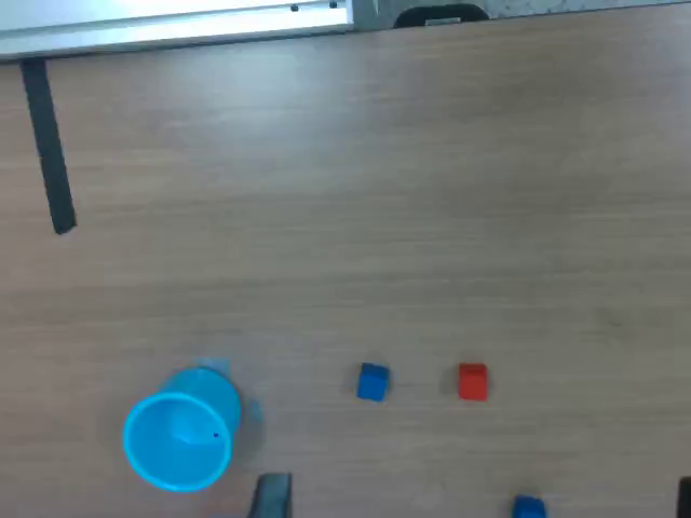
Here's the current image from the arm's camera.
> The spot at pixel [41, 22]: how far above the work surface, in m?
~0.040 m
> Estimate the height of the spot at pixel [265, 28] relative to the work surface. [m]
~0.042 m
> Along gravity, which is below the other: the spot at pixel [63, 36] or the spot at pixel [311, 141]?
the spot at pixel [311, 141]
